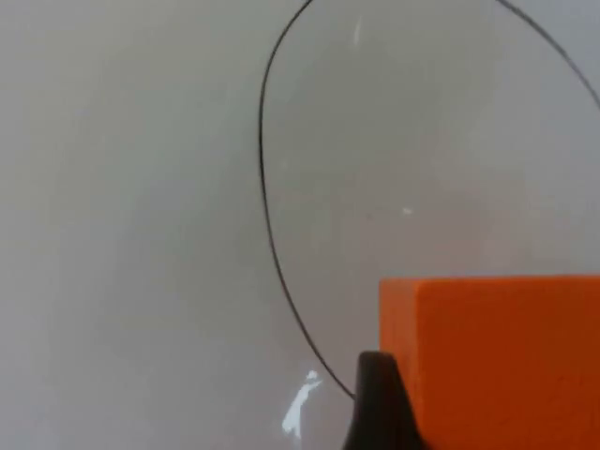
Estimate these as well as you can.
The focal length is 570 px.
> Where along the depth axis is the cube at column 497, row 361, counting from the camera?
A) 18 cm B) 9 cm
B
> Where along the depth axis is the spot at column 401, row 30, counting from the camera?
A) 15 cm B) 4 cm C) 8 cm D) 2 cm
A
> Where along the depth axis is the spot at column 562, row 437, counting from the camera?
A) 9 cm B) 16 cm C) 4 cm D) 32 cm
A
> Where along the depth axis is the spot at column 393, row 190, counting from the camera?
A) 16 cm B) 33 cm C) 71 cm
A
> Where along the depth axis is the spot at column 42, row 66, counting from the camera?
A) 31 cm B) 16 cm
B
